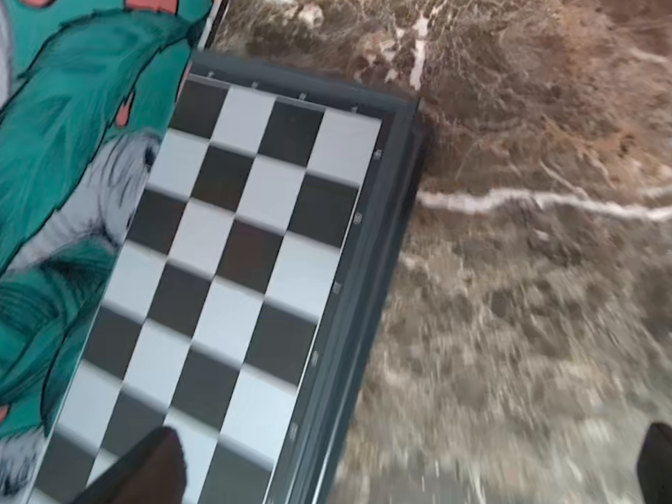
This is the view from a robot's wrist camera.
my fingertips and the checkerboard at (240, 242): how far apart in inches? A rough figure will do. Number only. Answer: 5
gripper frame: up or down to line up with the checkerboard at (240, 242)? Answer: down
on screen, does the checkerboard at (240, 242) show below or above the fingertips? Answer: above
